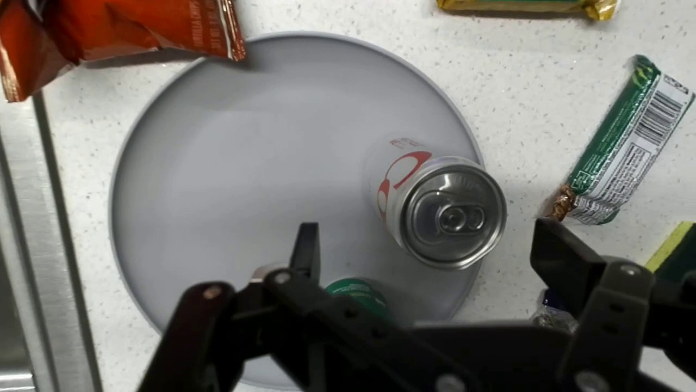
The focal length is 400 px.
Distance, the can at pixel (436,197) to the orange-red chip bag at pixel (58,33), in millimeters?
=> 222 millimeters
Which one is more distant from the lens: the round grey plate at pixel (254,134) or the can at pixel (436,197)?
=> The round grey plate
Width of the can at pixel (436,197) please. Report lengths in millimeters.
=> 53 millimeters
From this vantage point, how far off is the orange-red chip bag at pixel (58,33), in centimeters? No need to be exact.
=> 22 centimeters
